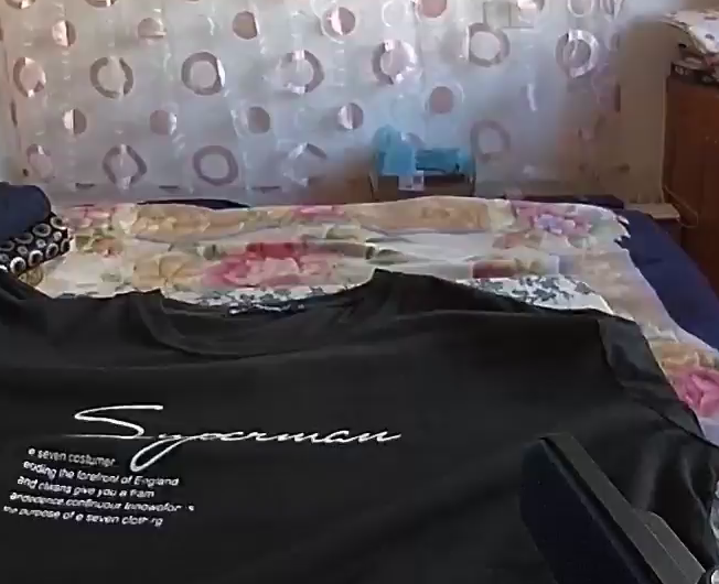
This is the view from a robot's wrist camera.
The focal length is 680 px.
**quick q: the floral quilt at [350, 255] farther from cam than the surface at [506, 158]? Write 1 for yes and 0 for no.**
0

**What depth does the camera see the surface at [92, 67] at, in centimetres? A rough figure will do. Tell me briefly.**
The camera is separated from the surface at [92, 67] by 214 centimetres.

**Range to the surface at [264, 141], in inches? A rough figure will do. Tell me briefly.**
The depth of the surface at [264, 141] is 88 inches.

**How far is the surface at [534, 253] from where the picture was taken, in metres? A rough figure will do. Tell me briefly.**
Measured from the camera, the surface at [534, 253] is 1.33 metres away.

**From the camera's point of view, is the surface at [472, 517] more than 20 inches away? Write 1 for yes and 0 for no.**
0

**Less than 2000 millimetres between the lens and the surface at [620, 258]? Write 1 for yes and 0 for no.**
1

